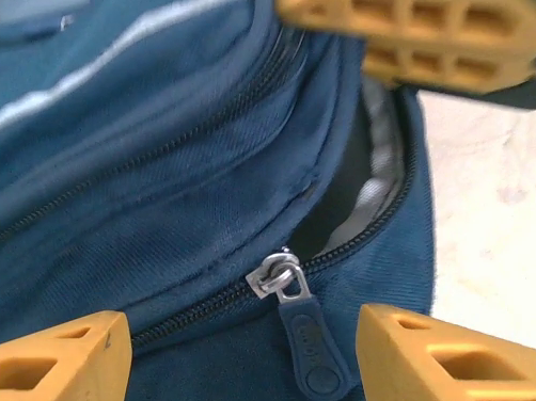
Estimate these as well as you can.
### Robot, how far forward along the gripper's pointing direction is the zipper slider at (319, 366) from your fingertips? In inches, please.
Close to 0.3in.

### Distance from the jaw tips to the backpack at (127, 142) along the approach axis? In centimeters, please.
3.3cm from the fingertips.

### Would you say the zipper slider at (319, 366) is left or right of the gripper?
It's right for the zipper slider at (319, 366).

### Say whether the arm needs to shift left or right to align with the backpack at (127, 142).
Easy: left.

